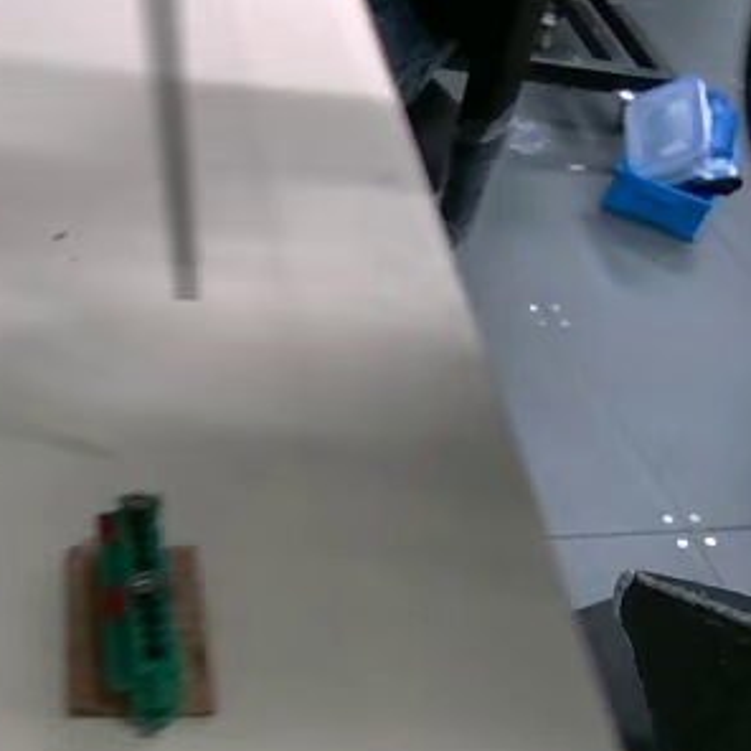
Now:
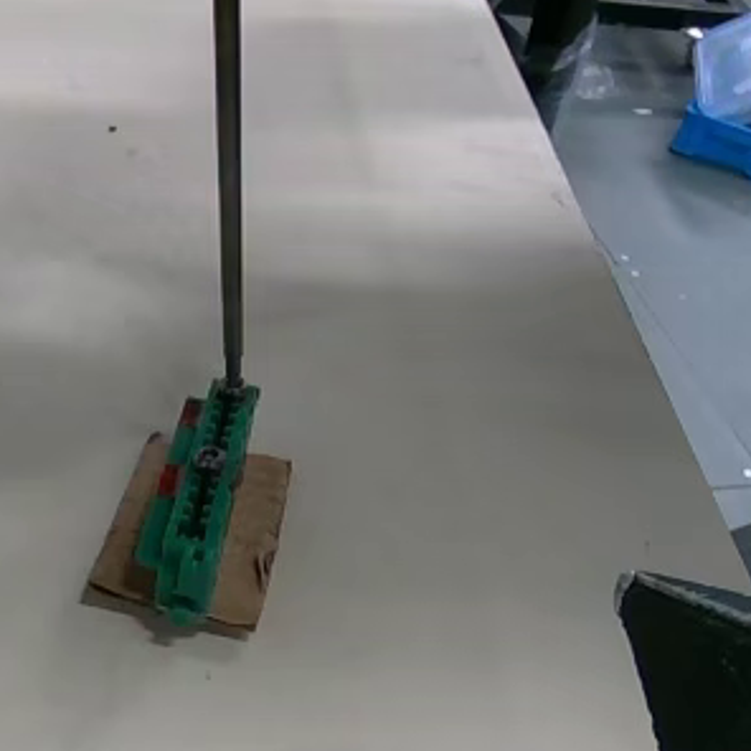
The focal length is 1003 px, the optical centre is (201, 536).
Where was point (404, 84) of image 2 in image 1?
[324, 197]
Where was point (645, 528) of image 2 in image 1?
[506, 618]
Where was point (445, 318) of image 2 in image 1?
[347, 423]
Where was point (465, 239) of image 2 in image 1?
[369, 348]
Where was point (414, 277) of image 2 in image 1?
[323, 384]
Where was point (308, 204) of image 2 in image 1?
[232, 312]
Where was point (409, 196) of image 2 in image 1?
[323, 306]
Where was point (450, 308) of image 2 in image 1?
[352, 414]
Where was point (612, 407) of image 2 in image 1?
[487, 507]
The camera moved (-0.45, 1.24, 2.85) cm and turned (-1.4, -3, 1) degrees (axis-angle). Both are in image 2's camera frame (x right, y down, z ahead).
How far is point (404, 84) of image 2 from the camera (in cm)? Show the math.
Same point in image 1: (324, 197)
Lens distortion: small
Without the rotation = (324, 197) rotated by (1.4, 3, -1) degrees = (373, 164)
Disparity in y = 164 − 84 = 80 px
Pixels from centre = 164 − 536 = -372 px
Depth = (focal length × move down − pixels from centre × move ahead) ÷ disparity = (1003 × 1.24 − (-372) × 2.85) ÷ 80 = (1243.72 − (-1060.2)) ÷ 80 = 2303.92 ÷ 80 = 28.8 cm
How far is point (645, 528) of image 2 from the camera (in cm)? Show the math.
Same point in image 1: (506, 618)
Lens distortion: small
Without the rotation = (506, 618) rotated by (1.4, 3, -1) degrees = (565, 589)
Disparity in x = 565 − 645 = -80 px
Pixels from centre = 565 − 201 = 364 px
Depth = (focal length × move right − pixels from centre × move ahead) ÷ disparity = (1003 × (-0.45) − 364 × 2.85) ÷ (-80) = (-451.35 − 1037.4) ÷ (-80) = -1488.75 ÷ (-80) = 18.6 cm
